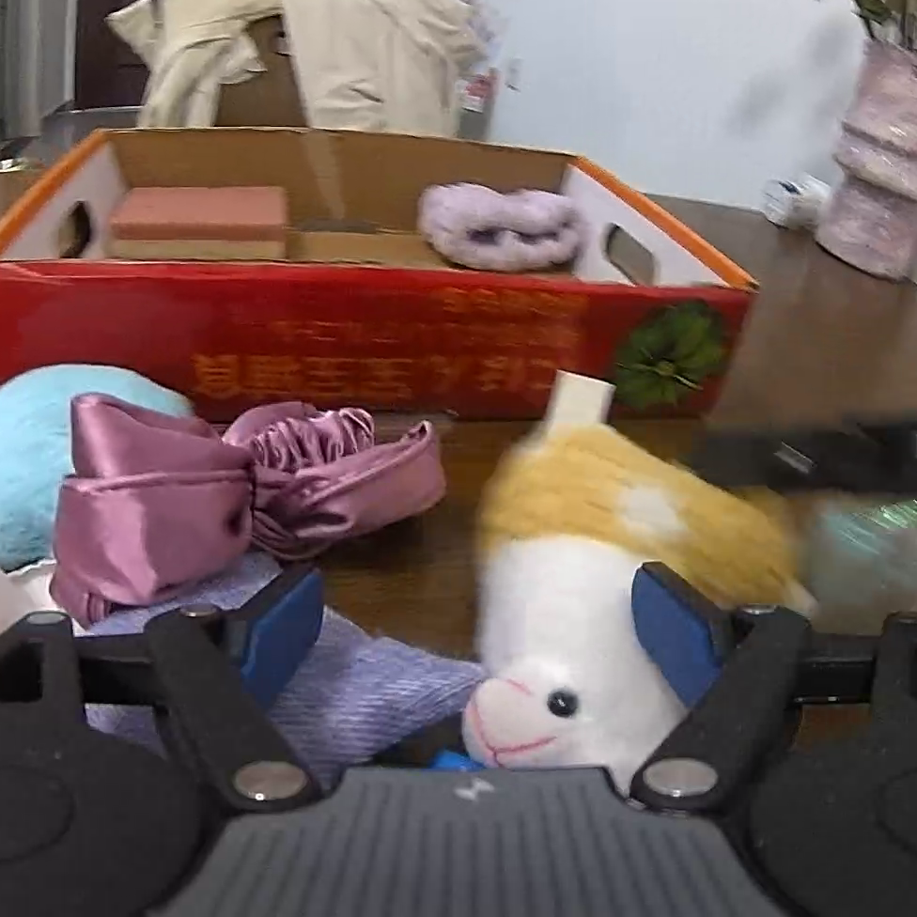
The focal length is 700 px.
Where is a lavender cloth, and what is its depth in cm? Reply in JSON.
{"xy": [473, 224], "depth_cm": 42.3}
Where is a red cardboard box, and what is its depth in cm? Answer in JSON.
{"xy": [364, 317], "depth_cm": 25.4}
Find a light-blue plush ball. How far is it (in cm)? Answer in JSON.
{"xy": [19, 457], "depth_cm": 18.1}
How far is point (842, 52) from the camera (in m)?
0.74
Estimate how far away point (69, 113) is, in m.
3.67
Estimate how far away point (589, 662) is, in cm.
13.7
